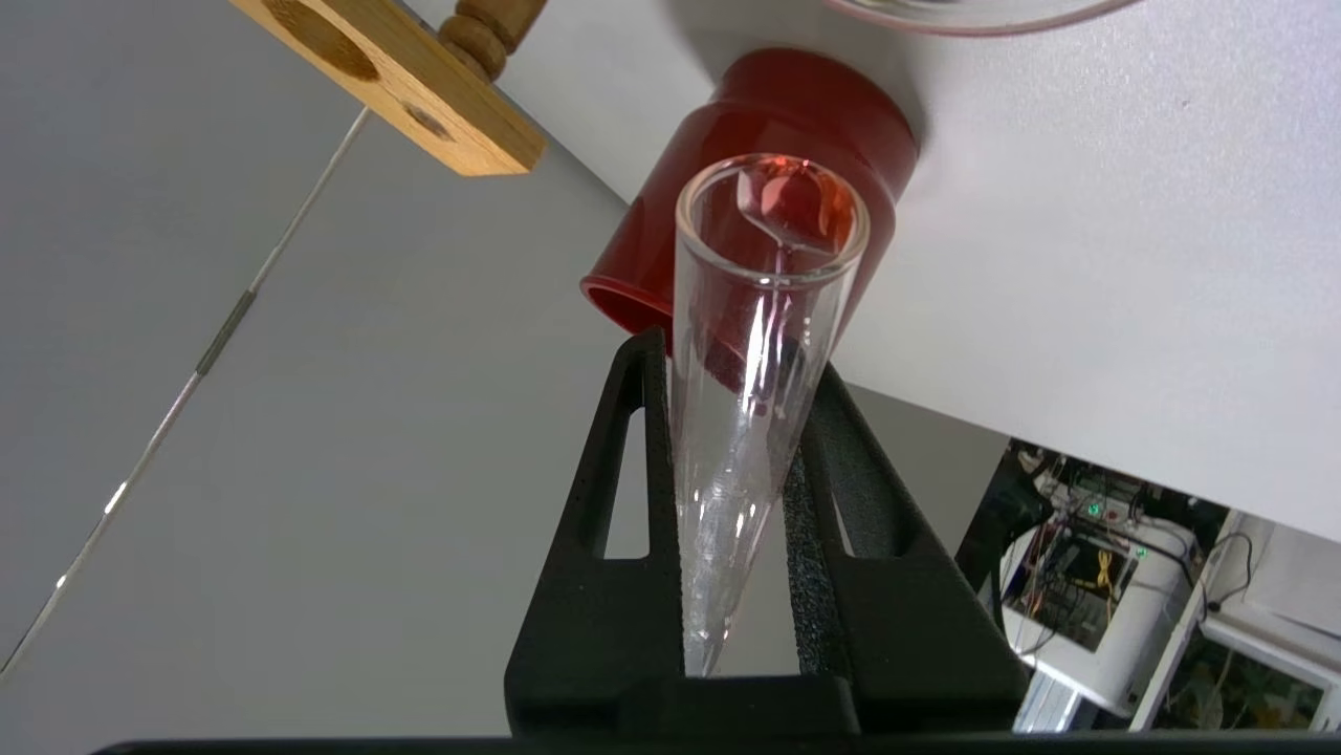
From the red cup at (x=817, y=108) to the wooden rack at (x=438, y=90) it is 112 mm.
